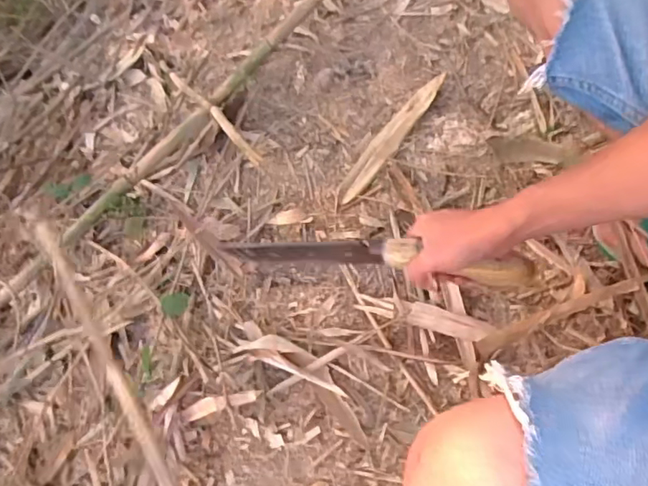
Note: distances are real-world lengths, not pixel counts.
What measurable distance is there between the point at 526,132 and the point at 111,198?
74.7 centimetres

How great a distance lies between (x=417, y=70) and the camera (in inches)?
37.80

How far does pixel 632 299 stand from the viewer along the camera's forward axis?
686 mm

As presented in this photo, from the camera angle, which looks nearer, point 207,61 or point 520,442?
point 520,442

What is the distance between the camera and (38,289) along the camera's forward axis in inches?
42.75

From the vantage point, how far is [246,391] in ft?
2.522

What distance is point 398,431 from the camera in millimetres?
680

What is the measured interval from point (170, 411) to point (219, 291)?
0.659ft

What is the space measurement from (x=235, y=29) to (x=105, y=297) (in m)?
0.644

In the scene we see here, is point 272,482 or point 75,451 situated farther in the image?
point 75,451

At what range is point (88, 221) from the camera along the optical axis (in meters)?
1.060

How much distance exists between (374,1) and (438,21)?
0.167 metres

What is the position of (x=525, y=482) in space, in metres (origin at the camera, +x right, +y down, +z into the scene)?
(0.096, 0.114, 0.262)

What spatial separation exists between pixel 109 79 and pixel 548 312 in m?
1.203

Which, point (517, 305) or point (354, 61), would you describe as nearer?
point (517, 305)

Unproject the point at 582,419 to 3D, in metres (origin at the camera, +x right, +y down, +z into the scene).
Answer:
(0.137, 0.094, 0.291)

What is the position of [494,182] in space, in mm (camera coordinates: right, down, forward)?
(250, -89, 803)

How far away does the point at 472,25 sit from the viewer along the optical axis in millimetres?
972

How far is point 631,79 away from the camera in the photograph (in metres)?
0.459

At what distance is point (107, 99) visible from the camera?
1.339m

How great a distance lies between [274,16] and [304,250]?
73.1 centimetres

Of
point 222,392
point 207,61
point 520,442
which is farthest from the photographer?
point 207,61

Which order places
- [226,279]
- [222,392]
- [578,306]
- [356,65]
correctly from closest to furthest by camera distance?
[578,306]
[222,392]
[226,279]
[356,65]
